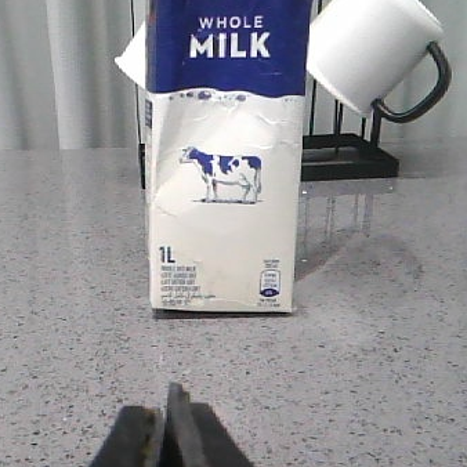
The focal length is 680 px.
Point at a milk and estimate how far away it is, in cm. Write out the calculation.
Location: (225, 53)
Edge pixels: (145, 151), (300, 153)
Size in the image = sqrt((300 - 145)^2 + (153 - 151)^2) = 155 px
Real size ≈ 7.3 cm
Depth = focal length * real size / size in the image = 680 * 7.3 / 155 = 32.0 cm
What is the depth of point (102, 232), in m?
0.498
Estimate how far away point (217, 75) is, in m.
0.308
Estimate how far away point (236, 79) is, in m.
0.308
